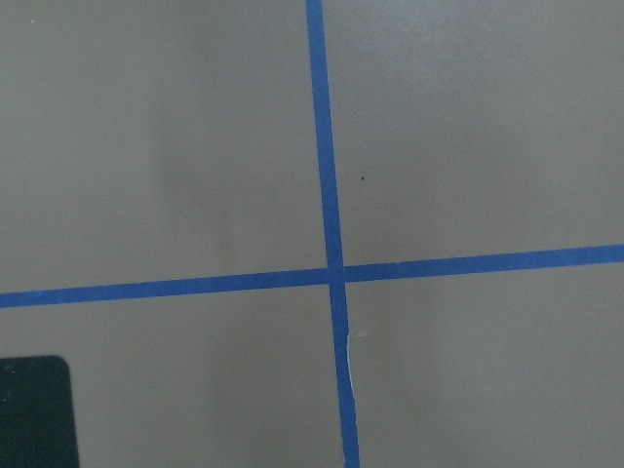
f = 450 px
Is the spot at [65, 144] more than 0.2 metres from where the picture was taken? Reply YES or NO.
YES

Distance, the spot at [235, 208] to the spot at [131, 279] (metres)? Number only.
0.084

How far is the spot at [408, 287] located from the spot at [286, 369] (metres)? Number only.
0.092

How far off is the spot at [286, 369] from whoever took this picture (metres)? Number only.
0.283

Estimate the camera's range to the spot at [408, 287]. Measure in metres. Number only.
0.272

